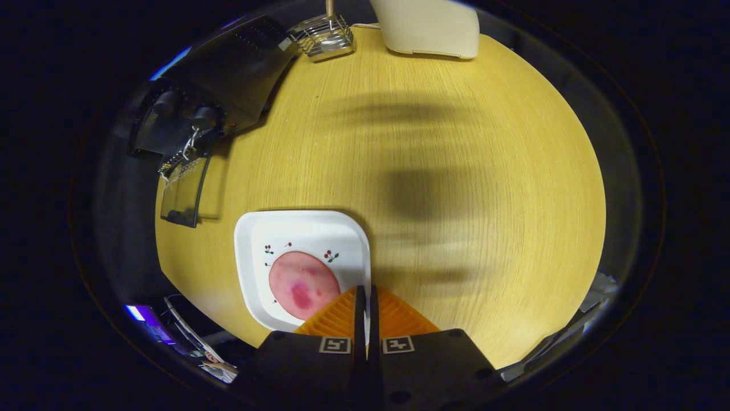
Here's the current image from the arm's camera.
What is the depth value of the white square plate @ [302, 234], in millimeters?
Its depth is about 164mm.
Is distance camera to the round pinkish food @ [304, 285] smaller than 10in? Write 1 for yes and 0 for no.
1
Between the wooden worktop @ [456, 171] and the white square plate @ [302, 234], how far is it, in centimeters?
roughly 14.7cm
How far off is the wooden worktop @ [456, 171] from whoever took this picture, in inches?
The camera is 5.1in from the wooden worktop @ [456, 171].
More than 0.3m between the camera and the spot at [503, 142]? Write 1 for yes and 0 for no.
0
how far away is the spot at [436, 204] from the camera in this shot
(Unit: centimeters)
Depth: 13.5cm.
